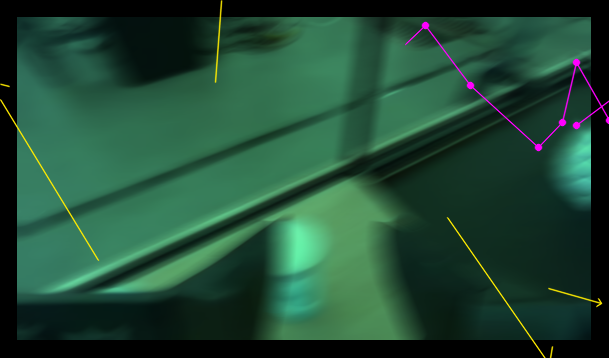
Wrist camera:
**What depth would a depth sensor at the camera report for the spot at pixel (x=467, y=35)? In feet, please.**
about 8.3 ft

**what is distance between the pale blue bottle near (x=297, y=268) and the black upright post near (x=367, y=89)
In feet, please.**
about 0.4 ft

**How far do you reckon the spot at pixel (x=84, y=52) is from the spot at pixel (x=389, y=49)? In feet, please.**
about 8.4 ft

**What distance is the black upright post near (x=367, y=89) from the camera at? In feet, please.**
about 0.6 ft

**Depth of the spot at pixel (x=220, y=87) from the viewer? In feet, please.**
about 6.8 ft

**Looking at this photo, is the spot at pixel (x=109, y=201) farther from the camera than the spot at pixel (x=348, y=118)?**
no

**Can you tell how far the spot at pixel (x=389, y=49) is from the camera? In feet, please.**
about 7.8 ft

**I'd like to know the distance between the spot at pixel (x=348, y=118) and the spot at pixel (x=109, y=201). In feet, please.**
about 4.4 ft

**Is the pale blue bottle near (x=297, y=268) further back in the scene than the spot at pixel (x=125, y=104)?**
no

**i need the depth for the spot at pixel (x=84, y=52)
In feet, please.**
about 7.9 ft

